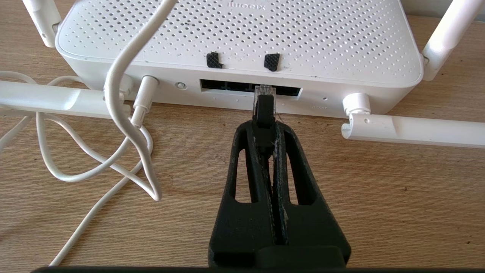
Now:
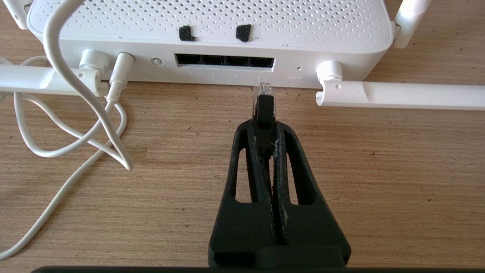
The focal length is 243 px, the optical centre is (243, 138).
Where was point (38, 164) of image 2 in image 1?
[61, 189]
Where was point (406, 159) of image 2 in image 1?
[440, 197]
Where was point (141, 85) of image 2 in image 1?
[166, 109]
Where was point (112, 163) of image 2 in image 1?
[137, 191]
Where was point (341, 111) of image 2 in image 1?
[370, 142]
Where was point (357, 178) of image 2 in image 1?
[391, 215]
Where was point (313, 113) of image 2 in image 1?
[343, 144]
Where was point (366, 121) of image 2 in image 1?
[397, 154]
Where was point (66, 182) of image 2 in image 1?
[90, 211]
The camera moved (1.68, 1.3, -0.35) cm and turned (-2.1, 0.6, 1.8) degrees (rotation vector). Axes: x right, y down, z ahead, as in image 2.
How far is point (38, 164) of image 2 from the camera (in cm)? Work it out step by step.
Match in image 1: (61, 189)
Lens distortion: too large to triangulate
Depth by eye ≈ 14.5 cm
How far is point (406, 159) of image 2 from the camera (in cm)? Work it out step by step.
Match in image 1: (440, 197)
Lens distortion: too large to triangulate
Depth by eye ≈ 14.9 cm
